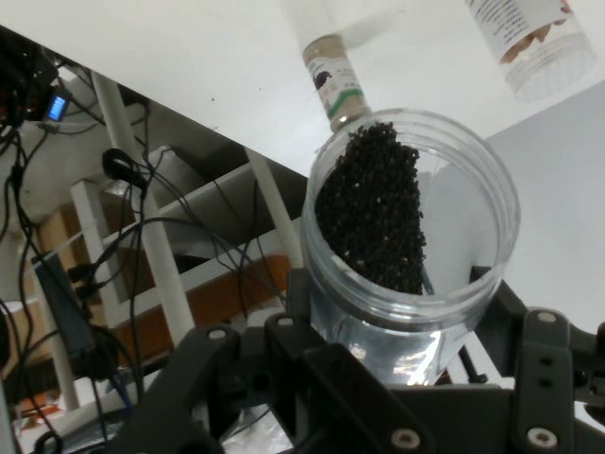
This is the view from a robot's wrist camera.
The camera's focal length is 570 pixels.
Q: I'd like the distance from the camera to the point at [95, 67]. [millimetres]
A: 423 mm
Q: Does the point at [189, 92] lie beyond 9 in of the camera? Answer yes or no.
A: yes
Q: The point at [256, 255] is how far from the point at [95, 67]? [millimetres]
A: 1021 mm
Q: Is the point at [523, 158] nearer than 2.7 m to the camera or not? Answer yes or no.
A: yes
